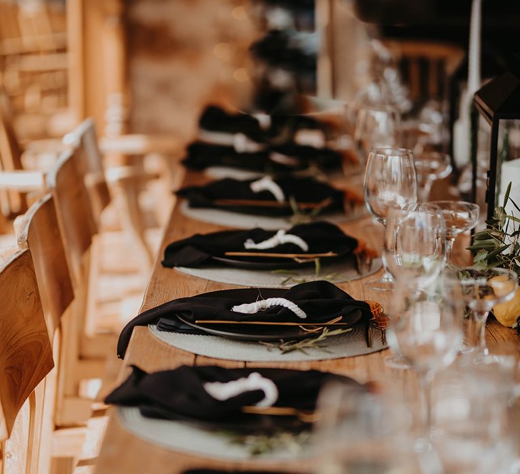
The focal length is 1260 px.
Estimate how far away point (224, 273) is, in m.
2.248
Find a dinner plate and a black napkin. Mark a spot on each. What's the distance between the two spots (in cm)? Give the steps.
Dinner plate: at (258, 331), depth ≈ 191.4 cm
Black napkin: at (200, 404), depth ≈ 162.4 cm
Difference in the image plane ≈ 10.3 cm
Depth difference = 191.4 - 162.4 = 29.0 cm
Total distance = √(difference in the image plane² + depth difference²) = √(10.3² + 29.0²) = 30.8 cm
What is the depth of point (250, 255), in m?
2.281
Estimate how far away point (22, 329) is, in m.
2.095
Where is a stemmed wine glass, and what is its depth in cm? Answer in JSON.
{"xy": [426, 331], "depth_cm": 161.5}
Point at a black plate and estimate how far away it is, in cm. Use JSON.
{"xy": [274, 262], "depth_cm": 226.6}
